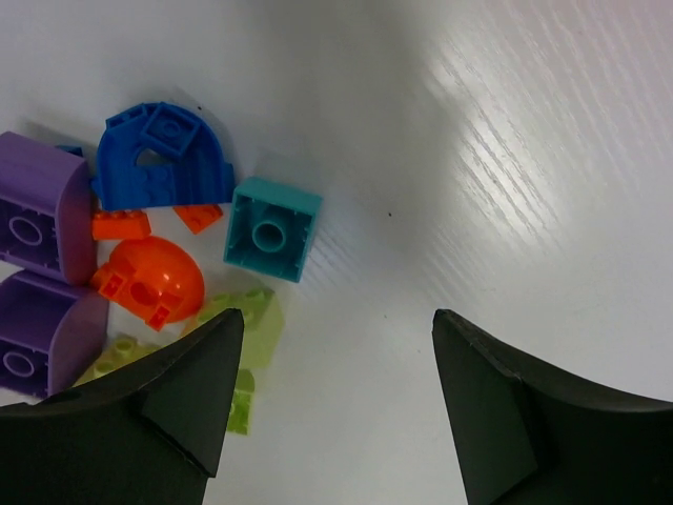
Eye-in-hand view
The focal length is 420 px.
### A speaker who always confuses left and right asks for 'the right one' of the teal square brick @ (270, 227) and the orange dome in this picture. Which do they actually want, the orange dome or the teal square brick @ (270, 227)?
A. the teal square brick B. the orange dome
B

### When passing the orange dome over to the teal square brick @ (270, 227), does the object travel leftward in the photo?
A. yes B. no
B

